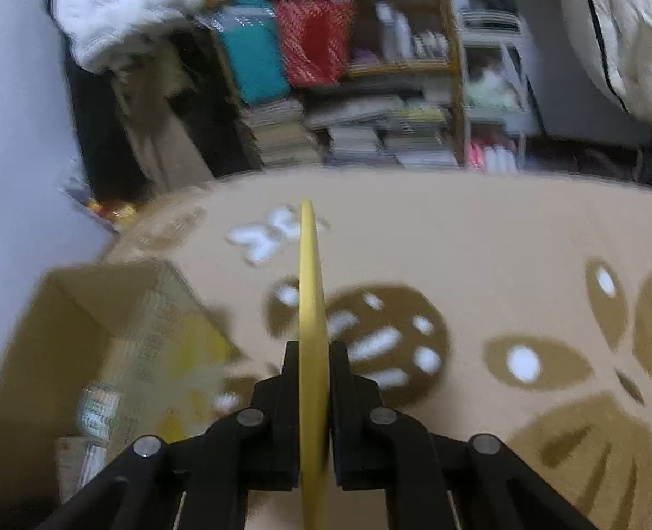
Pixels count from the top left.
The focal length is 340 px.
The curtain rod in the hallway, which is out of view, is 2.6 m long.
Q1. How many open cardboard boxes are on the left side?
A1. There is one open cardboard box.

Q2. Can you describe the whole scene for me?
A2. A black gripper holds a thin yellow object upright over a beige fabric surface with brown and white patterns. An open cardboard box sits on the left. In the blurry background there are shelves with stacked papers or books, bags and hanging clothes.

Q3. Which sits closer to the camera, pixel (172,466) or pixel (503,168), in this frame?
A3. pixel (172,466)

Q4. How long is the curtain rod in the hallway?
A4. The curtain rod in the hallway is 2.6 m long.

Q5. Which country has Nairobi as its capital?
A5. Nairobi is the capital of Kenya.

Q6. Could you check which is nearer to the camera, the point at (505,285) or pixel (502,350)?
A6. pixel (502,350)

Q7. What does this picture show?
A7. It shows a black gripper with a thin yellow object between its jaws, above a patterned beige fabric in a cluttered room.

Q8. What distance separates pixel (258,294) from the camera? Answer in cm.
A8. about 30 centimetres

